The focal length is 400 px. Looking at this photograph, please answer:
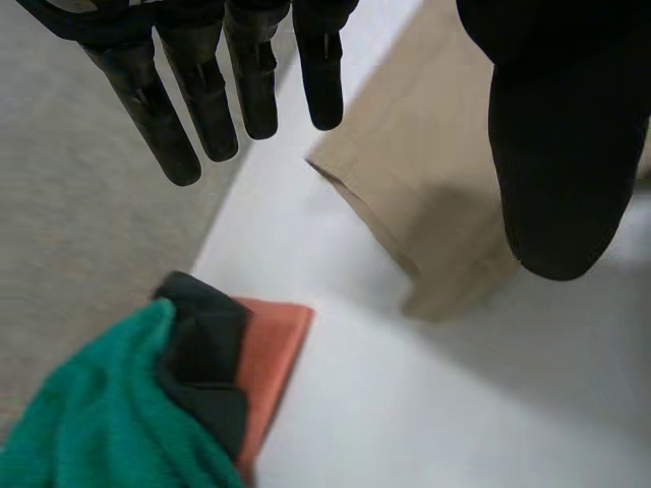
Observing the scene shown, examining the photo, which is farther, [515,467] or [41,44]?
[41,44]

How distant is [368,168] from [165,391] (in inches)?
8.36

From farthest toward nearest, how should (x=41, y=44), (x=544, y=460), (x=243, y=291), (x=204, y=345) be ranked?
(x=41, y=44) > (x=243, y=291) > (x=204, y=345) > (x=544, y=460)

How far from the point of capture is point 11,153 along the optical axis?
501 millimetres

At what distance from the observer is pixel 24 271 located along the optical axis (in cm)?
52.8

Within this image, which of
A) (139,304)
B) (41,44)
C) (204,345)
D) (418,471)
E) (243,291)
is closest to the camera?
(418,471)

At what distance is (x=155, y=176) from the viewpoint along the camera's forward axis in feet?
1.927

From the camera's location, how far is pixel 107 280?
1.900 feet

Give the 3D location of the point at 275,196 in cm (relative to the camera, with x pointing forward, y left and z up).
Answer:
(46.3, 5.9, 5.9)

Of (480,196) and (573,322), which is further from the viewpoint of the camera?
(480,196)

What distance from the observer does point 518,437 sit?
15.8cm

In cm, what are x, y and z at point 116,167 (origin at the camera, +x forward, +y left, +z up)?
(56.1, 29.7, 11.4)

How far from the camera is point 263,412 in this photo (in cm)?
28.3

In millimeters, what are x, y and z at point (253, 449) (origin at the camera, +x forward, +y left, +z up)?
(280, 51, -143)

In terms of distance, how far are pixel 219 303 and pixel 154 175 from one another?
31.7 cm

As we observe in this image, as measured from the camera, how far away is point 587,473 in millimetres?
137

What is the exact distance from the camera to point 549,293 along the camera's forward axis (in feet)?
0.562

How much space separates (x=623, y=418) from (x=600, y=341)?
27mm

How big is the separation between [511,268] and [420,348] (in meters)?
0.062

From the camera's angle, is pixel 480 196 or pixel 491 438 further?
pixel 480 196

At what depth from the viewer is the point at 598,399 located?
143 mm

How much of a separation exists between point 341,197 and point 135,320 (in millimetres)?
211

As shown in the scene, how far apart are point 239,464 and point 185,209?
42.9 cm
